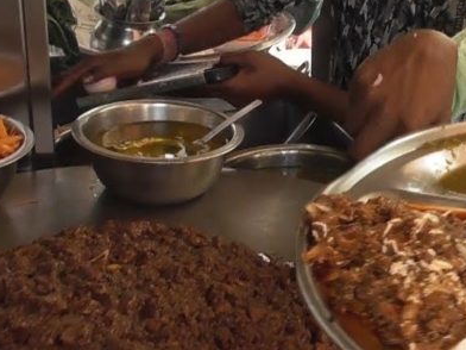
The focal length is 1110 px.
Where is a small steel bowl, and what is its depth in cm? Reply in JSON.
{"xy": [150, 169], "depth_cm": 116.1}
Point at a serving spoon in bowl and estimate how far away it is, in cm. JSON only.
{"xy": [227, 123], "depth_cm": 124.8}
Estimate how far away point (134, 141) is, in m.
1.255
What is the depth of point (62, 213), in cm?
118.8
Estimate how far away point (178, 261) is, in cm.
107.5
